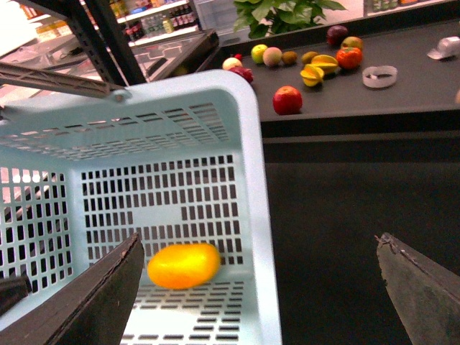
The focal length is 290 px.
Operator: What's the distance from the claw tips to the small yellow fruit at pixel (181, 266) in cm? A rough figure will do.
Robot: 33
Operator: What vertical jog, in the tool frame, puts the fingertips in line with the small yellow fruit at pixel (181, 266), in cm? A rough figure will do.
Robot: 24 down
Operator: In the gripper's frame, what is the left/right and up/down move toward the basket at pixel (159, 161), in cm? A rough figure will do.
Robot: 12 left and 14 down
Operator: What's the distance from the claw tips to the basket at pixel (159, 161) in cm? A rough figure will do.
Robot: 38
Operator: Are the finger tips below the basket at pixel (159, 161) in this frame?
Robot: yes
